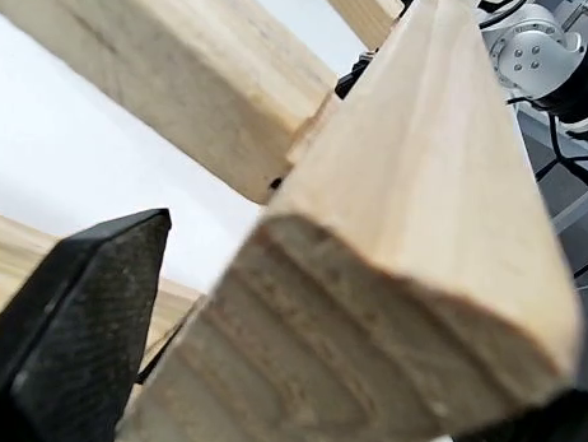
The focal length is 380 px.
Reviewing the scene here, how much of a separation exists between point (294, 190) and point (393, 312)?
18 millimetres

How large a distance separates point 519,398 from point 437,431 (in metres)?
0.01

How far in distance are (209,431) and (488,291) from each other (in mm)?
54

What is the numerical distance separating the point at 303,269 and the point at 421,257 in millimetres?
14

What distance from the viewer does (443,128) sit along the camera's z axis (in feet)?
0.24

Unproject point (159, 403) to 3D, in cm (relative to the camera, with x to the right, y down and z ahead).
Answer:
(-2.4, 3.3, 7.2)

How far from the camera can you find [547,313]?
0.150 feet

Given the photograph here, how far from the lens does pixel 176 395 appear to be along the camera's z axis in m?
0.07

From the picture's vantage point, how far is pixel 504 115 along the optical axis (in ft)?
0.30

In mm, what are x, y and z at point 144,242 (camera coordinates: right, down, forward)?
(-29, 4, 77)

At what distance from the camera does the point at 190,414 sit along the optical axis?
70mm

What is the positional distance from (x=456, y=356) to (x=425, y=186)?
24 mm

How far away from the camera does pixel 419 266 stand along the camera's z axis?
0.142 ft

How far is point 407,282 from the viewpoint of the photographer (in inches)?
1.66

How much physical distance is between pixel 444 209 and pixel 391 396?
0.03 metres

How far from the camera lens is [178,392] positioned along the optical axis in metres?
0.07

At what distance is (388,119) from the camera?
0.07 m

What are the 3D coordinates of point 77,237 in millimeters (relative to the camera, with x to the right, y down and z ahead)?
(-38, 3, 69)
